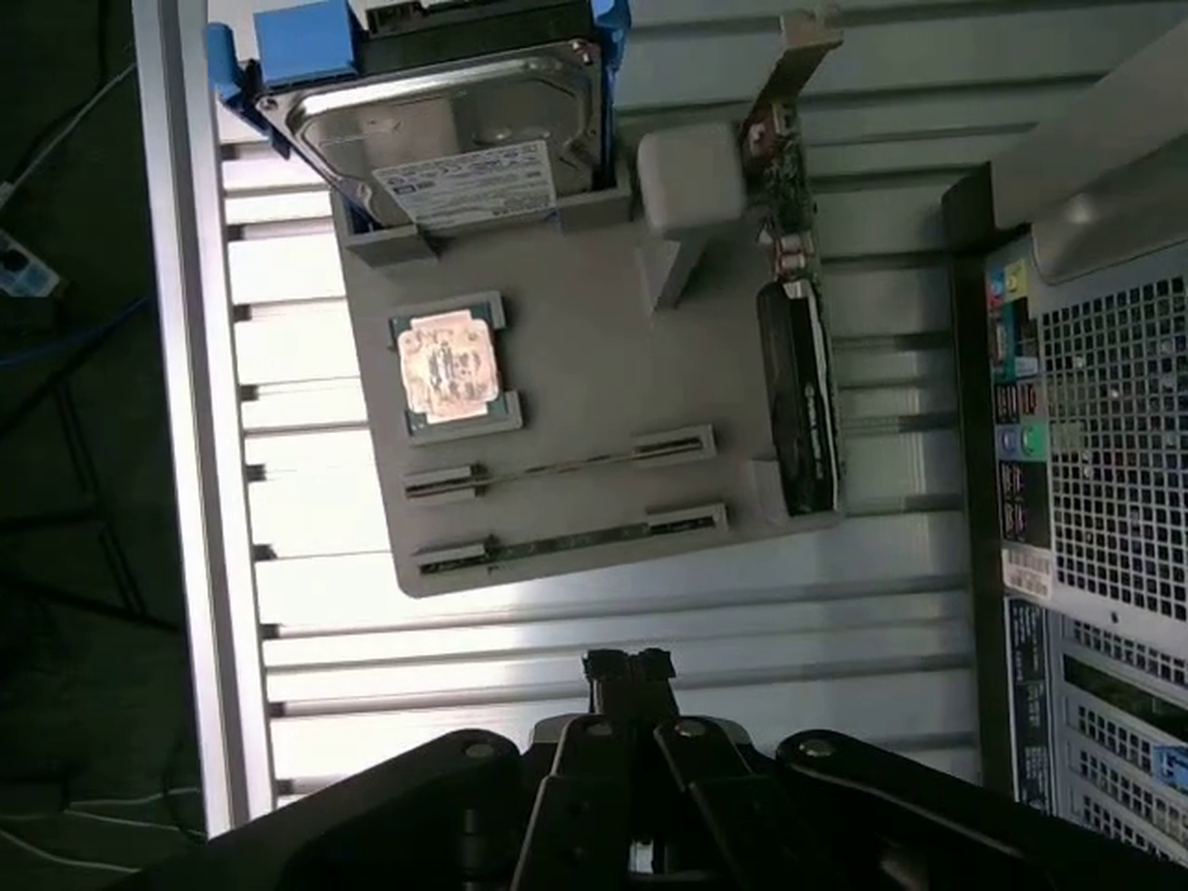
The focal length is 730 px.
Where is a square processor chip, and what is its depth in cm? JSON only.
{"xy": [450, 364], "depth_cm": 33.7}
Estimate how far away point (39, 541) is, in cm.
118.9
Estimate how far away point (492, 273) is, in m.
0.349
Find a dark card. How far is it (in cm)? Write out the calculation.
Location: (802, 398)
Edge pixels: (785, 283), (812, 512)
Span in pixels = √((812 - 785)² + (512 - 283)²) = 231 px
Real span ≈ 8.8 cm
Distance from the camera = focal length × real span / span in pixels = 730 × 8.8 / 231 = 27.8 cm
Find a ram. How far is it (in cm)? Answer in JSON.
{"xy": [567, 539], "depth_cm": 34.9}
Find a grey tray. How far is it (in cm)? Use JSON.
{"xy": [559, 316], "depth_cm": 34.8}
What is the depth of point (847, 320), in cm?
35.6
